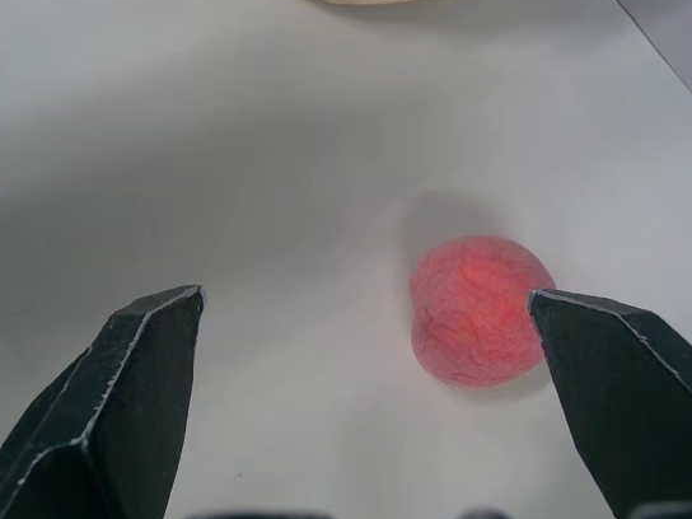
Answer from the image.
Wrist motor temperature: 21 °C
In terms of distance from the camera, does pixel <302, 28> exceed pixel <578, 354>? Answer: Yes.
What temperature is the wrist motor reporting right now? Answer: The wrist motor is reporting 21 °C.
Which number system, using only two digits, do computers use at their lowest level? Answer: Binary.
Compared to pixel <166, 410>, how much farther from the lens is the peach near <476, 309>? Answer: 92 mm.
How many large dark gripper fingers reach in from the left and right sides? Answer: There are two dark gripper fingers.
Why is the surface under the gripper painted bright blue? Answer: It isn't blue; it's whitish-grey.
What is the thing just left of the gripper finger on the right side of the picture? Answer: A wrinkled, reddish-pink round object.
Depth of pixel <578, 445> from the viewer? Answer: 88 mm.
Farther one, pixel <408, 99> or pixel <146, 331>? Answer: Pixel <408, 99>.
